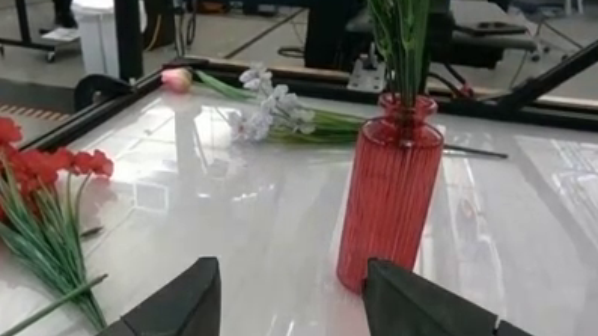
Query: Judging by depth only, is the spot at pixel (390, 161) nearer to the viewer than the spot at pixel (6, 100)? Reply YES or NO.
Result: YES.
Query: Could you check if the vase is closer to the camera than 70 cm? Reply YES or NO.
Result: YES.
